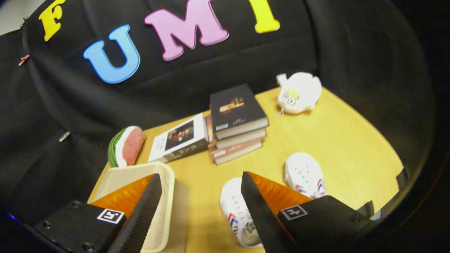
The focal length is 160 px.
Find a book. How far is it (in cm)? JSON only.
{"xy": [238, 113], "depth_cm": 52.0}
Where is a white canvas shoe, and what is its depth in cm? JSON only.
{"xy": [303, 172], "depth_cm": 30.0}
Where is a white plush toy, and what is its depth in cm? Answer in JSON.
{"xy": [301, 87], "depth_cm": 52.3}
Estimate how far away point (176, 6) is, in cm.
63.3
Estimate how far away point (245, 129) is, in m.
0.466
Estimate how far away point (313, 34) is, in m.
0.716
